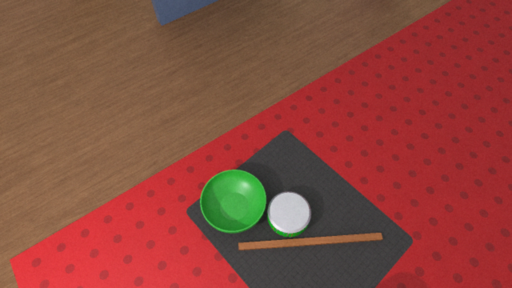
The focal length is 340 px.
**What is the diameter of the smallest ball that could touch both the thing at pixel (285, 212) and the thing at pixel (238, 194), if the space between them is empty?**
6 millimetres.

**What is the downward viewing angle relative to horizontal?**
59 degrees.

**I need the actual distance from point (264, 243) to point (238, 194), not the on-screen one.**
117 millimetres.

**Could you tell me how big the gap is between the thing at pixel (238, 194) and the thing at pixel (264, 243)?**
23 millimetres.

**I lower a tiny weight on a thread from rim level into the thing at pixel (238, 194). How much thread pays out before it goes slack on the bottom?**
38 millimetres.

